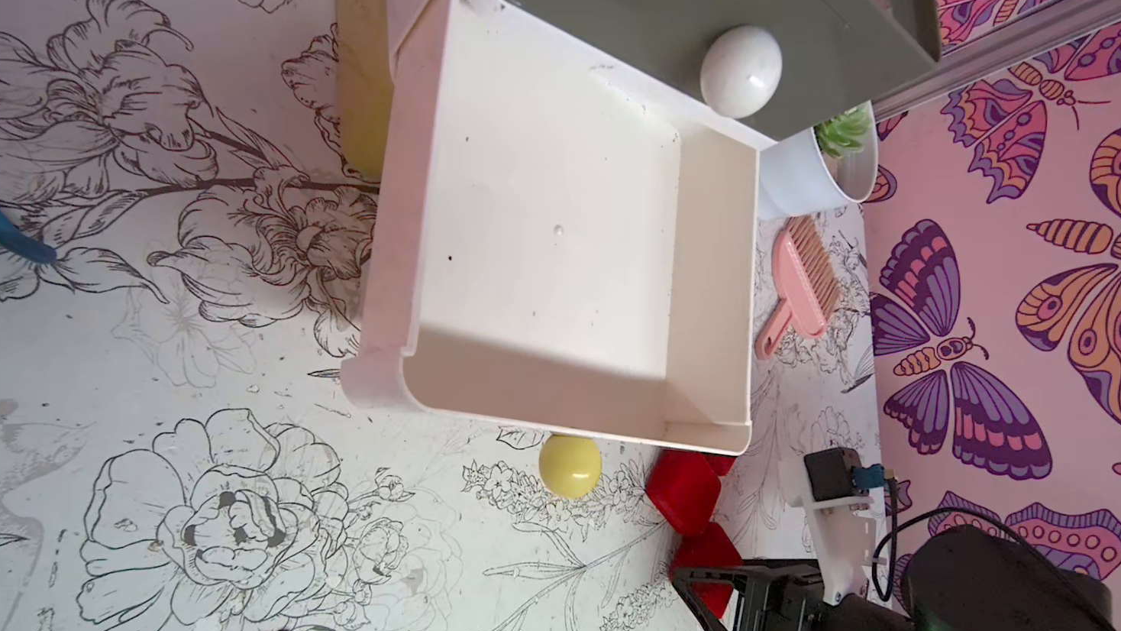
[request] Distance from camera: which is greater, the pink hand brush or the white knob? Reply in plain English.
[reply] It's the pink hand brush.
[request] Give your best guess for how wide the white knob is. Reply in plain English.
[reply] Close to 2.8 cm.
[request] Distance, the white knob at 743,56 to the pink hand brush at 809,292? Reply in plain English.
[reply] I'd say 44.8 cm.
